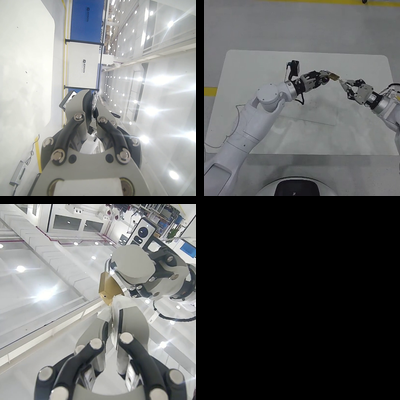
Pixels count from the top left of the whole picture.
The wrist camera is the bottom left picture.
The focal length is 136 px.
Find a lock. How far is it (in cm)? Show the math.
Pixel: (109, 290)
Edges: (99, 295), (115, 281)
Size in pixels = sqrt((115 - 99)**2 + (295 - 281)**2) = 21 px
Physical size ~ 2.6 cm
Depth = focal length * physical size / size in pixels = 136 * 2.6 / 21 = 16.8 cm
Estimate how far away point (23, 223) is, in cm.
456.1
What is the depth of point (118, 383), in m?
3.086
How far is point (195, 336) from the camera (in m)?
5.299
